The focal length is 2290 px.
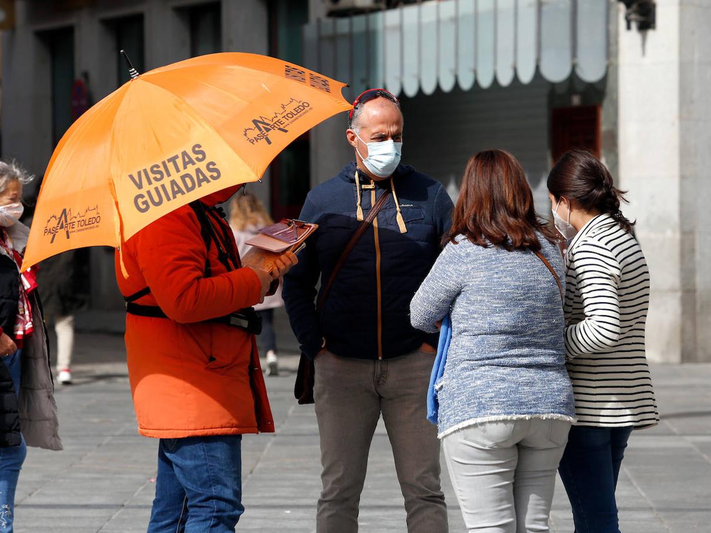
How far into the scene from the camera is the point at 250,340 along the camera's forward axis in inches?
309

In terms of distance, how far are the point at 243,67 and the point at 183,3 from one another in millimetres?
29592

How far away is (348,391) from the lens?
8616 millimetres

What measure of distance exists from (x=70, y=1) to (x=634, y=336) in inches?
1408

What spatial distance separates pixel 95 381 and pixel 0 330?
12.9 metres

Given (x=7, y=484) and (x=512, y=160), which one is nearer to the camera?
(x=512, y=160)

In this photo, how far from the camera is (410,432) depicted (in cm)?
856

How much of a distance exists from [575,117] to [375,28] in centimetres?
295

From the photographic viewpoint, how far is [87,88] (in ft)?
136

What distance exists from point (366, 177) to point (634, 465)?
19.7 ft

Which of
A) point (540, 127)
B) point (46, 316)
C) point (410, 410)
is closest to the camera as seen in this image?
point (410, 410)

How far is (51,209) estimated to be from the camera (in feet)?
24.7

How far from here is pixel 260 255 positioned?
7726 mm

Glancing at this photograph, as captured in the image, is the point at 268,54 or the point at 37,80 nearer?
the point at 268,54

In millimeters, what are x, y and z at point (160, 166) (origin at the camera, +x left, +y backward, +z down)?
(608, -7163, -312)

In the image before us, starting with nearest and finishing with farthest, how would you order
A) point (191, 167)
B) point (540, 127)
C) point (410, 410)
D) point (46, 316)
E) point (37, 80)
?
point (191, 167) → point (410, 410) → point (46, 316) → point (540, 127) → point (37, 80)

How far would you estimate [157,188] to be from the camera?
7.10m

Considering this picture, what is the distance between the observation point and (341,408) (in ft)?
28.3

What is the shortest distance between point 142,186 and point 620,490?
629 centimetres

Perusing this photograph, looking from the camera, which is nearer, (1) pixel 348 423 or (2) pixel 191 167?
(2) pixel 191 167

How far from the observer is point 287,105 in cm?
785

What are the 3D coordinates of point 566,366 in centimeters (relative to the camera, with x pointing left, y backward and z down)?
(-70, -767, 33)

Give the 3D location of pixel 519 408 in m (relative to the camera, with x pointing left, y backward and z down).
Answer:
(-0.51, -7.09, 0.44)
